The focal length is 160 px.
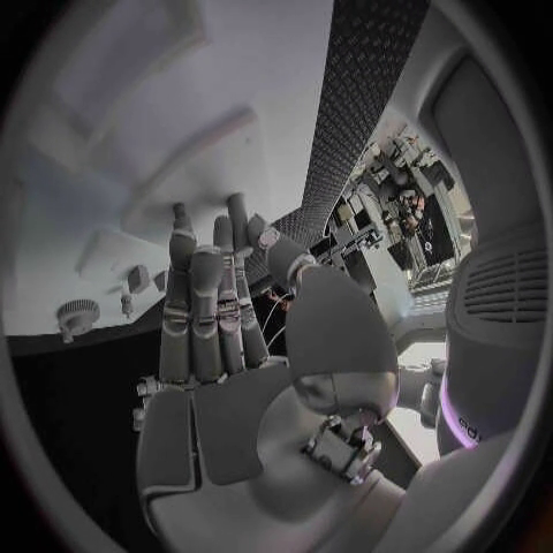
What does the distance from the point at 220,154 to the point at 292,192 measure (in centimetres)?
11.7

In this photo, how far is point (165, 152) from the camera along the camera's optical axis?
64 mm

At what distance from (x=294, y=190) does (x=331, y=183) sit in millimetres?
83

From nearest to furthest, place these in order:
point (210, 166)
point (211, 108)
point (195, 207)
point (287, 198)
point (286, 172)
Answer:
point (211, 108) < point (210, 166) < point (195, 207) < point (286, 172) < point (287, 198)

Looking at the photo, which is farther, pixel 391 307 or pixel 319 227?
pixel 391 307

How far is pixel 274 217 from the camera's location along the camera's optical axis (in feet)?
0.737

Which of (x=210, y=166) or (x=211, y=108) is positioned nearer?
(x=211, y=108)

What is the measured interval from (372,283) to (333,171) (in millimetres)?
1363

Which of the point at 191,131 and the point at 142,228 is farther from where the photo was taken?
the point at 142,228

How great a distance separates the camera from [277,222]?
0.825ft

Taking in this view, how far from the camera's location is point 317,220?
361mm

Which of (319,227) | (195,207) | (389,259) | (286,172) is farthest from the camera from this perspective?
(389,259)

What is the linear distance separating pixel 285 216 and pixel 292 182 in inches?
3.06

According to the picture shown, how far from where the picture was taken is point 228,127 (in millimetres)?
74

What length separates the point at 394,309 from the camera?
10.111 ft

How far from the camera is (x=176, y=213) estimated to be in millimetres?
96

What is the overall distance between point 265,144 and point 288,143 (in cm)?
2.3

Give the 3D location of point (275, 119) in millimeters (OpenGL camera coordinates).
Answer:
(3, 85, -85)

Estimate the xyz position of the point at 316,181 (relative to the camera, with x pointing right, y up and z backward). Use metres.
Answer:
(0.062, 0.105, -0.196)

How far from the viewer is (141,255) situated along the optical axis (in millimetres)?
119

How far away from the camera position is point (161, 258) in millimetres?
146

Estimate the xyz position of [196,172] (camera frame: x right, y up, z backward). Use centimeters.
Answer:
(-5.1, 5.6, -8.8)
